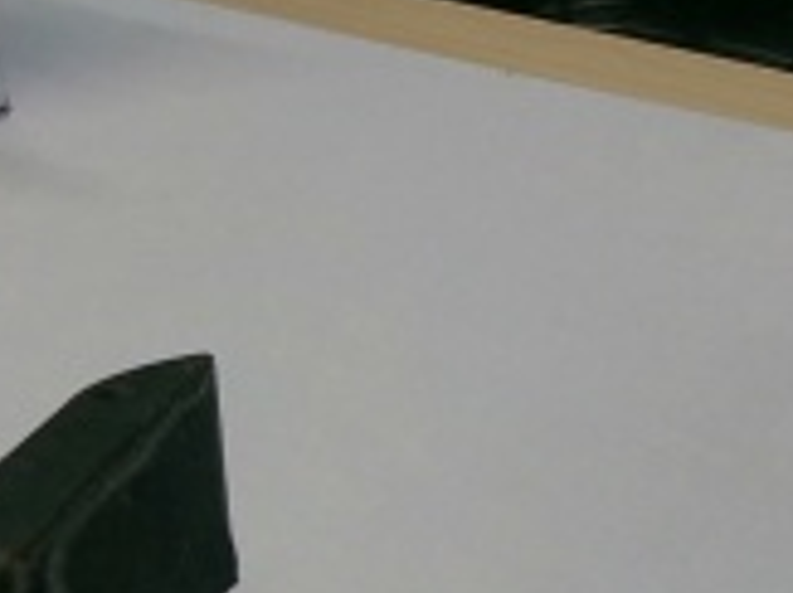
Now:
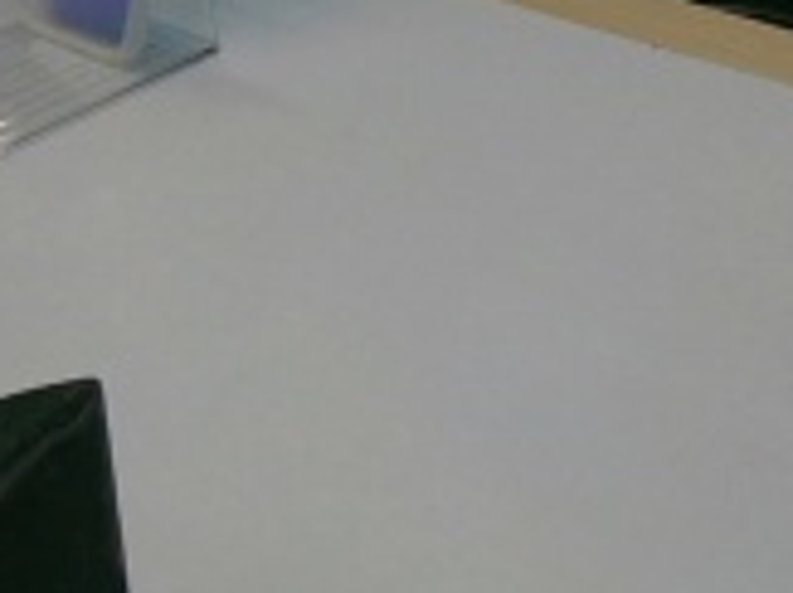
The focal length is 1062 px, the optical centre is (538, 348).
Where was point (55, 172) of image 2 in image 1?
out of view
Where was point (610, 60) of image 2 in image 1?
[462, 90]
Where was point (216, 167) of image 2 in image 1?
[6, 249]
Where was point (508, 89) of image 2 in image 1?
[349, 131]
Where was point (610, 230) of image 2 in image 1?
[473, 285]
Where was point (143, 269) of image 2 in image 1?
out of view
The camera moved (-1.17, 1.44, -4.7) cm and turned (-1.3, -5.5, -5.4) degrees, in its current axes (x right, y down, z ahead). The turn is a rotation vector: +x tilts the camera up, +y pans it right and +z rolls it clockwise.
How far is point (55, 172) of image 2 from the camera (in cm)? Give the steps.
Same point in image 1: out of view, so can't triangulate
Depth by eye ≈ 39.0 cm
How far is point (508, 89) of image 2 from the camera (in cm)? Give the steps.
Same point in image 1: (349, 131)
Lens distortion: small
Without the rotation = (349, 131) rotated by (1.3, 5.5, 5.4) degrees = (474, 96)
Shift in x = 474 − 508 = -34 px
Pixels from centre = 474 − 538 = -64 px
Depth = (focal length × move right − pixels from centre × move ahead) / shift = (1062 × (-1.17) − (-64) × (-4.7)) / (-34) = (-1242.54 − 300.8) / (-34) = -1543.34 / (-34) = 45.4 cm
